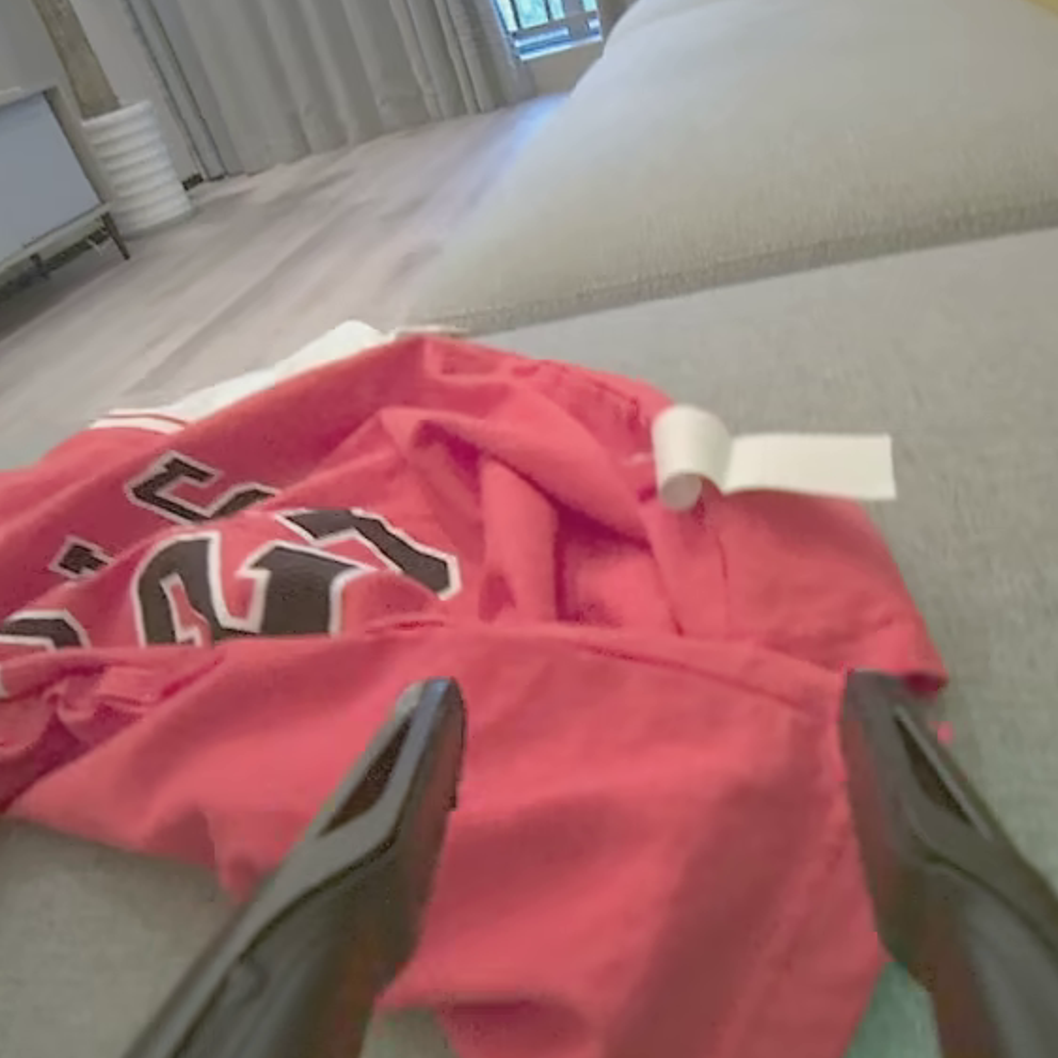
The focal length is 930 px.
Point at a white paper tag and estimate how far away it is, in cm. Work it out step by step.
Pixel: (808, 464)
Edges: (655, 458), (890, 447)
Size in pixels = √((890 − 655)² + (458 − 447)²) = 235 px
Physical size ≈ 4.8 cm
Distance = focal length × physical size ÷ size in pixels = 930 × 4.8 ÷ 235 = 19.0 cm
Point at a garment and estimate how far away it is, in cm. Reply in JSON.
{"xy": [113, 656], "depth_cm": 19.7}
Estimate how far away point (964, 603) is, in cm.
19.5
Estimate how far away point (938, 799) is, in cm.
8.5
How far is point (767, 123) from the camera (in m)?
0.640
